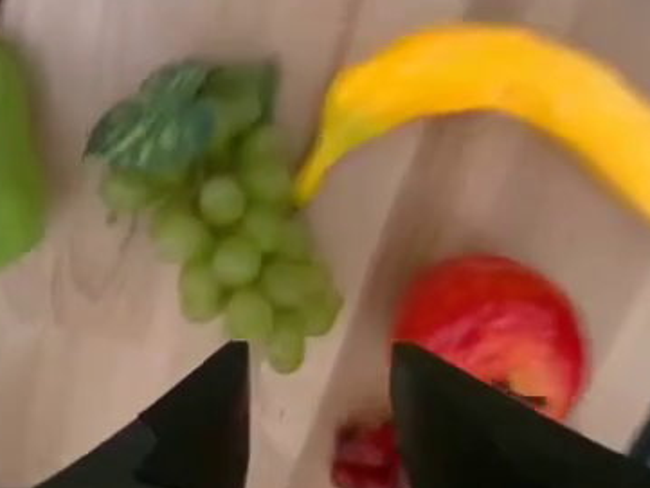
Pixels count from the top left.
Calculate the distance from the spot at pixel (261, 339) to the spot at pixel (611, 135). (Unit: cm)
approx 16.1 cm
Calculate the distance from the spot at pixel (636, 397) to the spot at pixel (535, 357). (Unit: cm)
approx 14.5 cm
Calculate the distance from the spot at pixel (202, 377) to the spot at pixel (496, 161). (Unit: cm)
approx 22.1 cm
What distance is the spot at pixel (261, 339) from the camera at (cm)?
About 22.0 cm from the camera.
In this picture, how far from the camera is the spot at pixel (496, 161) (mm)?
Its depth is about 276 mm.
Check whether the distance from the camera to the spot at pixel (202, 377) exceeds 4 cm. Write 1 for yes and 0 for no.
1
